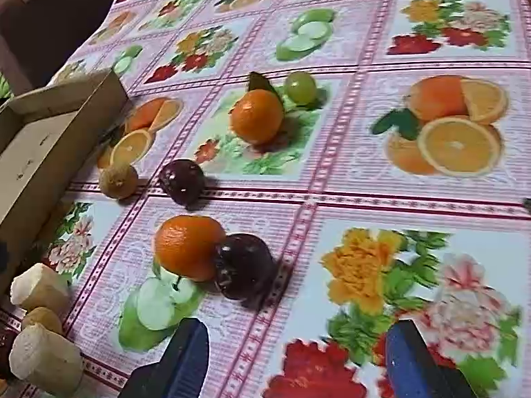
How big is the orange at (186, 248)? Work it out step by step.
Actual size ≈ 3.0 cm
Edge pixels: (178, 275), (196, 215)
Size in pixels = √((196 - 178)² + (275 - 215)²) = 63 px
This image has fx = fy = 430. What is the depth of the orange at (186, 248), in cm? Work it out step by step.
Distance = focal length · actual size / size in pixels = 430 · 3.0 / 63 = 20.5 cm
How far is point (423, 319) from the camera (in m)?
0.160
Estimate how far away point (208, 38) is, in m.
0.407
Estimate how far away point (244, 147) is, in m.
0.272
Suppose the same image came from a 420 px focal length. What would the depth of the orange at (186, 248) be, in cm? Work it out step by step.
Distance = focal length · actual size / size in pixels = 420 · 3.0 / 63 = 20.0 cm
